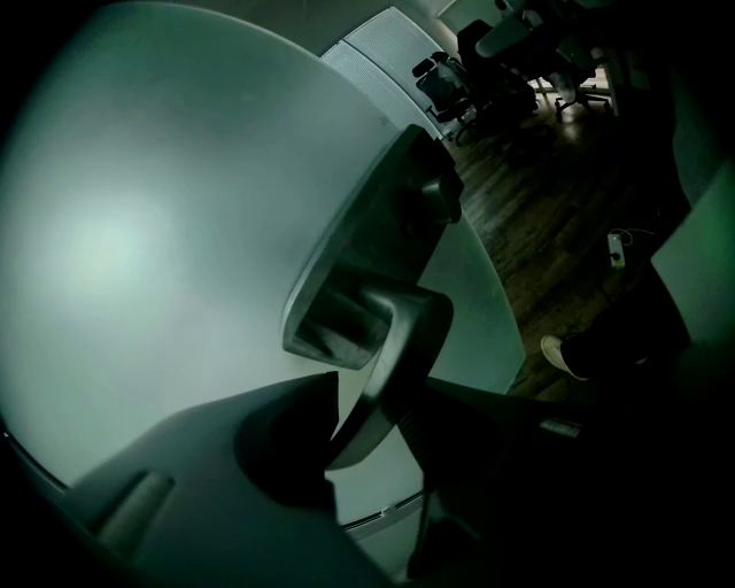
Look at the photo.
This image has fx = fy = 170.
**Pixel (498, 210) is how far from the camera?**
Approx. 105.3 cm

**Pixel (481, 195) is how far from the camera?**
Approx. 123.1 cm

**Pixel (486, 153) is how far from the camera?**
Approx. 133.3 cm

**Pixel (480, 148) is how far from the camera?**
Approx. 142.4 cm

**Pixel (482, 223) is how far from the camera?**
Approx. 113.6 cm

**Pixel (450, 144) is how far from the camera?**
Approx. 193.4 cm

